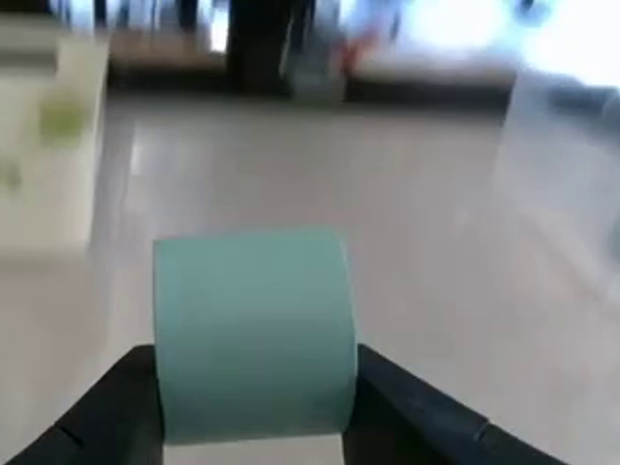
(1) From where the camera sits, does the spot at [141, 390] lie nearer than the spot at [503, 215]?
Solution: yes
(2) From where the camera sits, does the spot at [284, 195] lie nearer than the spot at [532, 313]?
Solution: no
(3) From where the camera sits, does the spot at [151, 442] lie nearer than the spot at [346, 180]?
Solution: yes
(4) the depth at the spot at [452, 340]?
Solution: Along the camera's viewing axis, the spot at [452, 340] is 365 millimetres out.
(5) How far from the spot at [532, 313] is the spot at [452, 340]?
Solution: Between the spot at [452, 340] and the spot at [532, 313], the distance is 62 millimetres.
